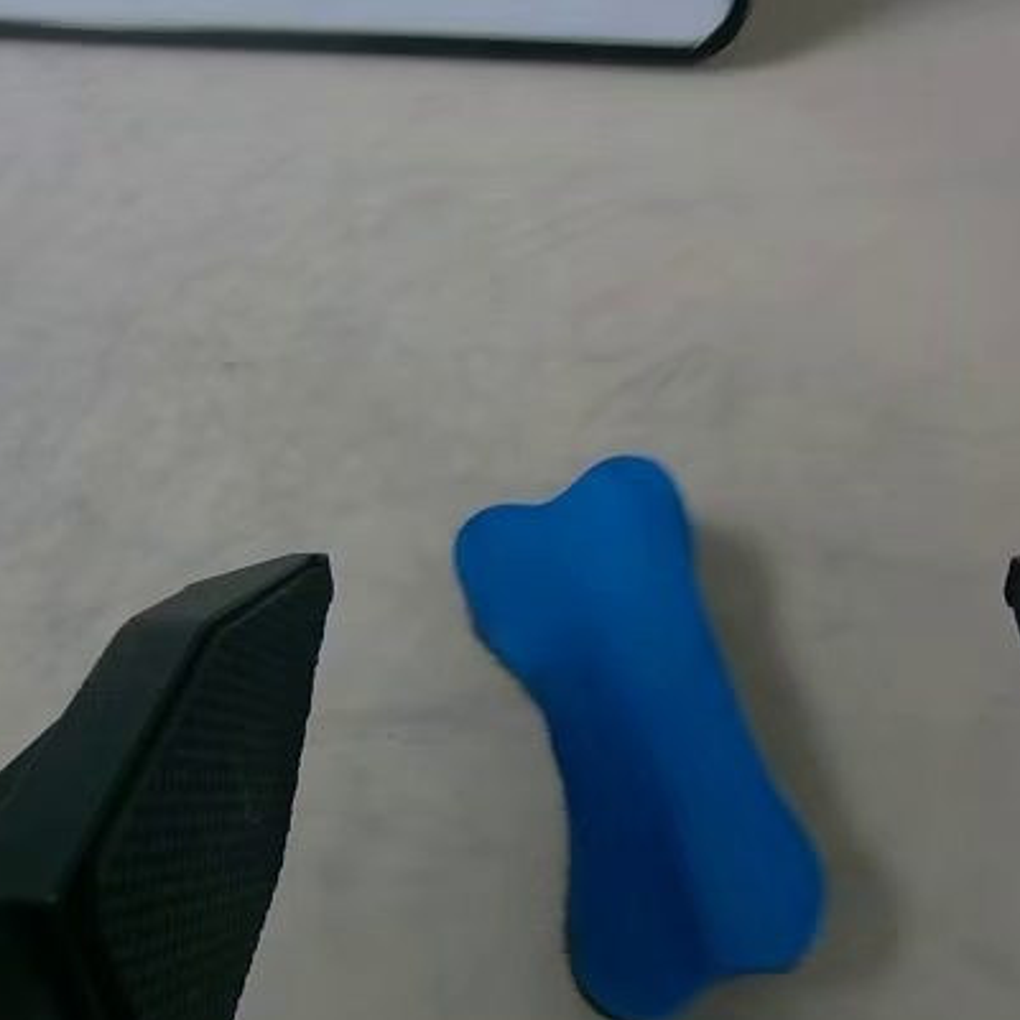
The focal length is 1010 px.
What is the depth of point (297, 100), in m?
0.226
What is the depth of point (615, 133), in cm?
21.7
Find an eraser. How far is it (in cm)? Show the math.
Pixel: (641, 733)
Endpoints: (538, 502), (721, 981)
Apparent size = √((721 − 538)² + (981 − 502)²) = 513 px
True size ≈ 6.9 cm
Depth = focal length × true size ÷ apparent size = 1010 × 6.9 ÷ 513 = 13.6 cm
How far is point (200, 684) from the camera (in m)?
0.070
